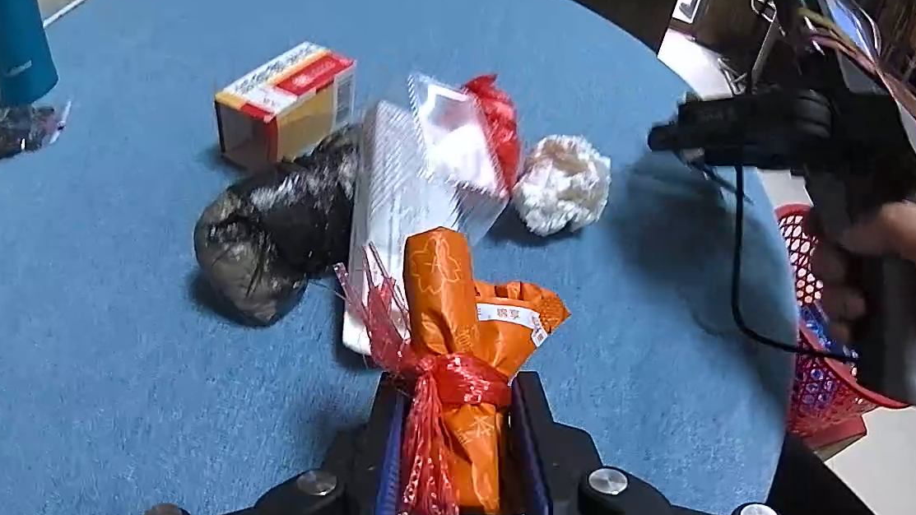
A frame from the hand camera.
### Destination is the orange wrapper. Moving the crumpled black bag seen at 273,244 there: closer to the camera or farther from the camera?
Closer

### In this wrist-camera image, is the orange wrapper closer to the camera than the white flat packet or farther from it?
Closer

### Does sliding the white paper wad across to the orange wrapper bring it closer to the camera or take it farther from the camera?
Closer

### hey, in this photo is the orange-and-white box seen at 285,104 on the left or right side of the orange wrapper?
Left

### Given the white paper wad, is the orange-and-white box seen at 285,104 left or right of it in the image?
Left

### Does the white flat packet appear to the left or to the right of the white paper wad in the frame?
Left

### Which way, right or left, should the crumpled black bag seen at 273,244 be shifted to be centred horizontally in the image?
Right

